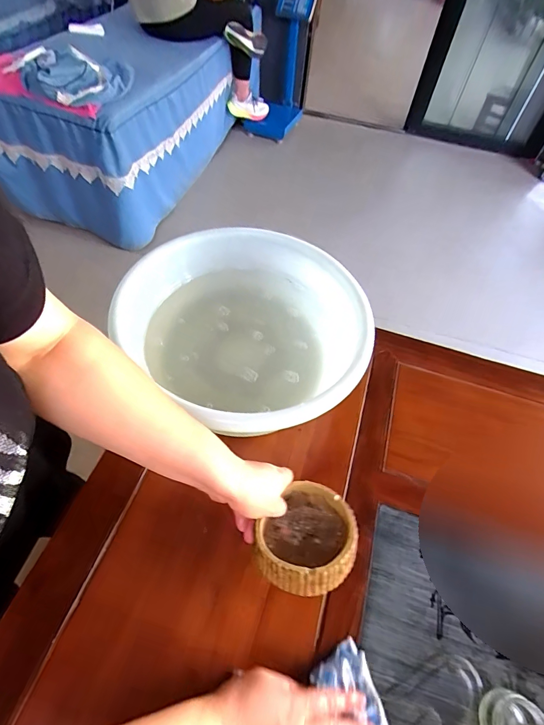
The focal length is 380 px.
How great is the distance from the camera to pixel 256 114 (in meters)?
2.304

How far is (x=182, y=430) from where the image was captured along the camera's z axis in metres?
0.394

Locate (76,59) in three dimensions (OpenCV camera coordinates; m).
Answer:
(-0.723, -1.122, 1.418)

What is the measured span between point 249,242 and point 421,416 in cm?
42.3

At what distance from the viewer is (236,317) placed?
63.5cm

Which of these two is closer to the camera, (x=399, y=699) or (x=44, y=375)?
(x=44, y=375)

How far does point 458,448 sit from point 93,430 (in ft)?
1.841

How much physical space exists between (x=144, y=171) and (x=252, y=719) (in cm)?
179.3

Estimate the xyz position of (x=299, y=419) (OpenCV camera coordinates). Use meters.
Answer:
(0.034, 0.070, 0.472)

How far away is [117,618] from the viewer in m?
0.467

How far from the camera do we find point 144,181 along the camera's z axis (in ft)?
5.378

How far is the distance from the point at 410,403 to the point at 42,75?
164.2 centimetres

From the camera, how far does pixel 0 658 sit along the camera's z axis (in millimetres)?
415

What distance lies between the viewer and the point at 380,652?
462 millimetres

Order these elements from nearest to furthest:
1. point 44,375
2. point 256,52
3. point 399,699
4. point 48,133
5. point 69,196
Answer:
point 44,375 → point 399,699 → point 48,133 → point 69,196 → point 256,52

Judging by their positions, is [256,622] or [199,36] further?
[199,36]

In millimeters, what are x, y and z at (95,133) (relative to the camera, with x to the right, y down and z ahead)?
(-653, -847, 1419)

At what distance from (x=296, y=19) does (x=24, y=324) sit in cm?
256.5

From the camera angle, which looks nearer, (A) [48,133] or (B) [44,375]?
(B) [44,375]

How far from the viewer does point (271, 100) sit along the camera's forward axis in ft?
7.440

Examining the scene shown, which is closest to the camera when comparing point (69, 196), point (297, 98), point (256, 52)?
point (69, 196)

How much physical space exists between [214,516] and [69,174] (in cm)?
163.9

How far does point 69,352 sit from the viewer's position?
0.348 m
